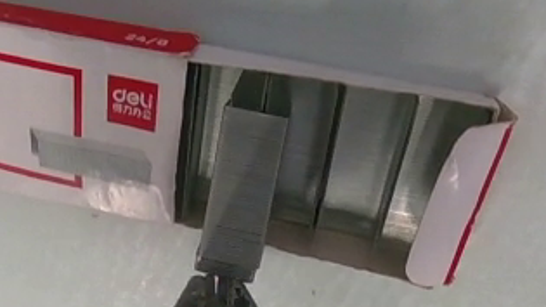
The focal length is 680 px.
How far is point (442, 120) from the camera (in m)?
0.121
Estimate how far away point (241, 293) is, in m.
0.130
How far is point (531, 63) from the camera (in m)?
0.118
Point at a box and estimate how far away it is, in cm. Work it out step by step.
Location: (35, 103)
Opposite edges: (152, 219), (191, 34)
Apparent size = √((191 - 152)² + (219 - 34)²) = 189 px
Real size ≈ 3.9 cm
Distance = focal length · real size / apparent size = 680 · 3.9 / 189 = 14.0 cm
